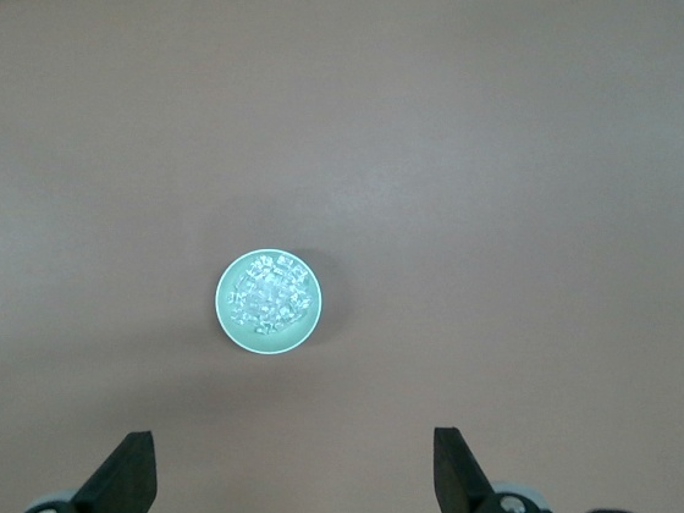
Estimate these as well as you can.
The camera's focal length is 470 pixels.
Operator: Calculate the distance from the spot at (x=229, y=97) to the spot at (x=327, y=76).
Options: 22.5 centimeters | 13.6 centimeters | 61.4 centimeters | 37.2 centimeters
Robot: 13.6 centimeters
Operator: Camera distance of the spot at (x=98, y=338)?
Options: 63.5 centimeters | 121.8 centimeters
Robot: 63.5 centimeters
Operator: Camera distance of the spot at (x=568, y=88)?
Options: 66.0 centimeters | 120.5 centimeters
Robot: 66.0 centimeters
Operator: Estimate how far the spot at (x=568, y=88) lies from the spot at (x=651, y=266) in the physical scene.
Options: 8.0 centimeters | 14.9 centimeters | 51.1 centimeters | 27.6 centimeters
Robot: 27.6 centimeters
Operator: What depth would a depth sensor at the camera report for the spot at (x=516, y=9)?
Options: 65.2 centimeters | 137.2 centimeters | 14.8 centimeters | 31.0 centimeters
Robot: 65.2 centimeters
